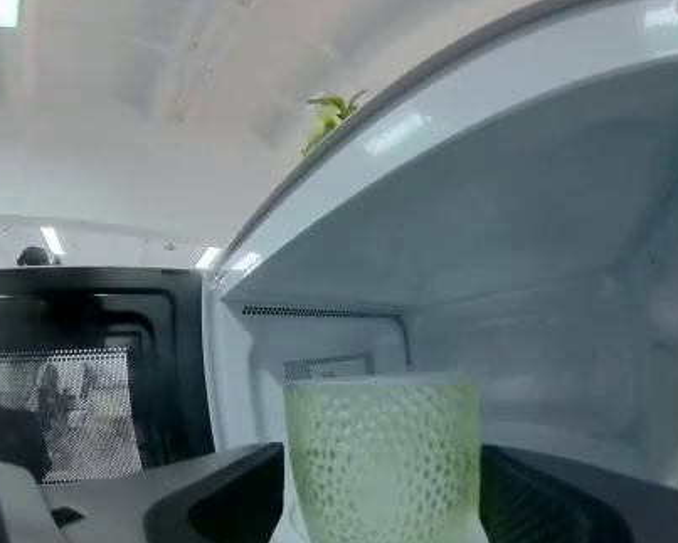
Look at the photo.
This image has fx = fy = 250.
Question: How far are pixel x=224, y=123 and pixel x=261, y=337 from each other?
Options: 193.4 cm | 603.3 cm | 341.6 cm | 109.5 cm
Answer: 341.6 cm

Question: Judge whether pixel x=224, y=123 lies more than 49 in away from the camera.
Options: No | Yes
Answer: Yes

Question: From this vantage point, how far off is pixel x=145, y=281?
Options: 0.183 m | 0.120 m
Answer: 0.183 m

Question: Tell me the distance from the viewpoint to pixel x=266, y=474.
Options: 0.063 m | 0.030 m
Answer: 0.063 m

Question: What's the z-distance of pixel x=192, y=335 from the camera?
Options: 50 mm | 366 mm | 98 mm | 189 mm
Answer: 189 mm

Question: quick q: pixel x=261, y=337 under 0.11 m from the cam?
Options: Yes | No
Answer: No

